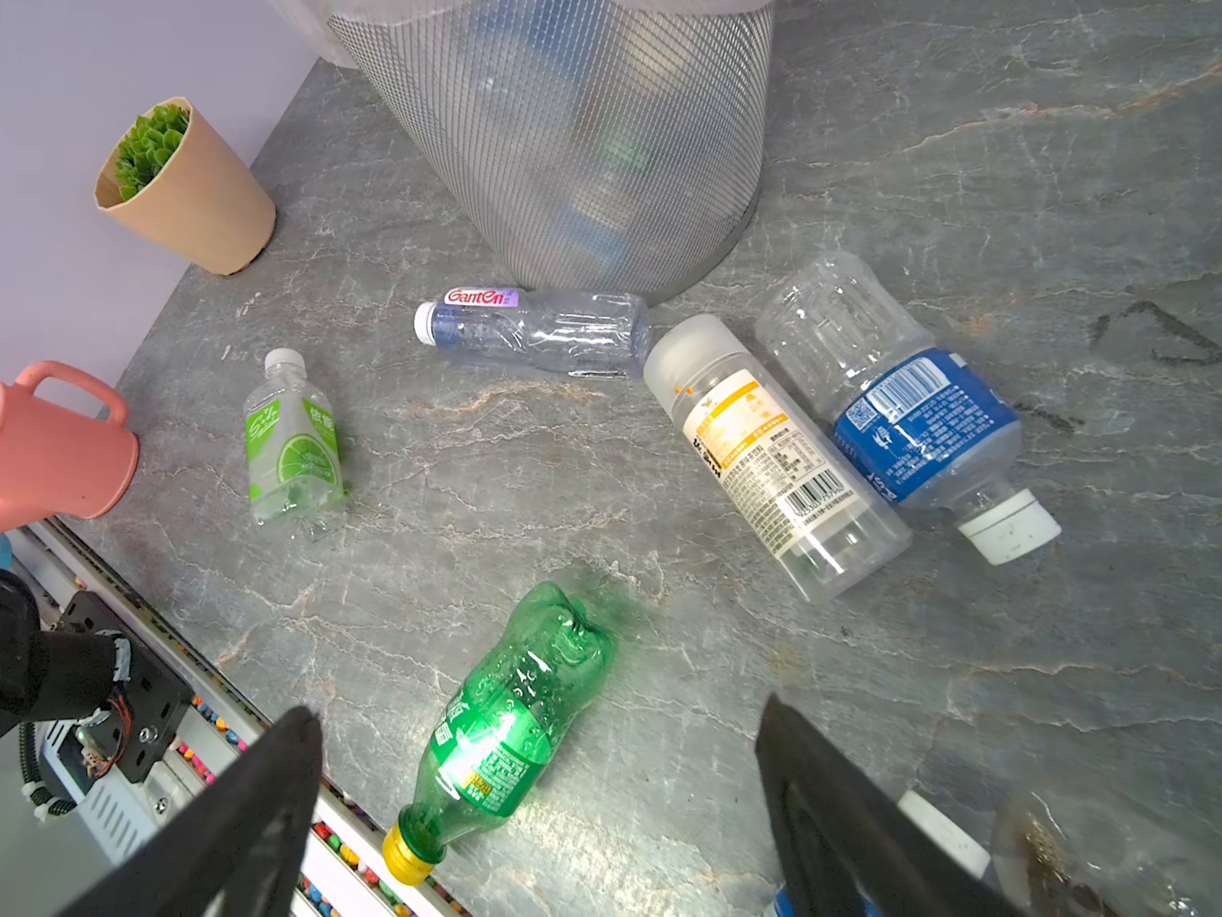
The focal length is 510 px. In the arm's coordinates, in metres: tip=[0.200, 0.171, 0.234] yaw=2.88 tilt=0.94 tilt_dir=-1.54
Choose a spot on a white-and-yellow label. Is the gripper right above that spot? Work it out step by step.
White-and-yellow label: pixel (774, 460)
Spot straight below the gripper: (682, 701)
Error right in the picture ≈ 0.064 m
Error up in the picture ≈ 0.103 m
Picture right, in the arm's axes = (cos(yaw), sin(yaw)) = (cos(2.88), sin(2.88)) = (-0.966, 0.259)
Picture up, in the arm's axes = (-sin(yaw), cos(yaw)) = (-0.259, -0.966)
Move = error right × picture right + error up × picture up = 0.064 × (-0.966, 0.259) + 0.103 × (-0.259, -0.966) = (-0.089, -0.083) m
Target = tip + move = (0.200, 0.171) + (-0.089, -0.083) = (0.111, 0.088) m
Distance to move = √((-0.089)² + (-0.083)²) = 0.122 m
Lined up (within 0.02 m)? 0.122 ≥ 0.02, so no
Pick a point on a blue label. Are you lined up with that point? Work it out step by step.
Blue label: pixel (908, 413)
Spot straight below the gripper: (682, 701)
Error right in the picture ≈ 0.124 m
Error up in the picture ≈ 0.116 m
Picture right, in the arm's axes = (cos(yaw), sin(yaw)) = (cos(2.88), sin(2.88)) = (-0.966, 0.259)
Picture up, in the arm's axes = (-sin(yaw), cos(yaw)) = (-0.259, -0.966)
Move = error right × picture right + error up × picture up = 0.124 × (-0.966, 0.259) + 0.116 × (-0.259, -0.966) = (-0.150, -0.080) m
Target = tip + move = (0.200, 0.171) + (-0.150, -0.080) = (0.050, 0.091) m
Distance to move = √((-0.150)² + (-0.080)²) = 0.170 m
Lined up (within 0.02 m)? 0.170 ≥ 0.02, so no
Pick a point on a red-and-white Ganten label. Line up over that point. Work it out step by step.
Red-and-white Ganten label: pixel (480, 299)
Spot straight below the gripper: (682, 701)
Error right in the picture ≈ -0.107 m
Error up in the picture ≈ 0.248 m
Picture right, in the arm's axes = (cos(yaw), sin(yaw)) = (cos(2.88), sin(2.88)) = (-0.966, 0.259)
Picture up, in the arm's axes = (-sin(yaw), cos(yaw)) = (-0.259, -0.966)
Move = error right × picture right + error up × picture up = -0.107 × (-0.966, 0.259) + 0.248 × (-0.259, -0.966) = (0.039, -0.267) m
Target = tip + move = (0.200, 0.171) + (0.039, -0.267) = (0.239, -0.096) m
Distance to move = √(0.039² + (-0.267)²) = 0.270 m
Lined up before the move (within 0.02 m)? 0.270 ≥ 0.02, so no
